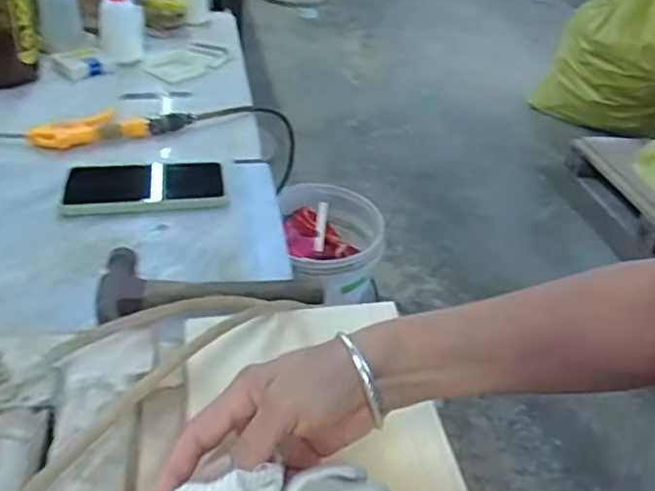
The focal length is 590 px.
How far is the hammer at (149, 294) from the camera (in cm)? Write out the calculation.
Edges: (95, 307), (323, 287)
True size parallel to the image plane ≈ 20.4 cm
Apparent size = sqrt((323 - 95)^2 + (307 - 287)^2) = 229 px
Depth = focal length * true size / apparent size = 590 * 20.4 / 229 = 52.6 cm
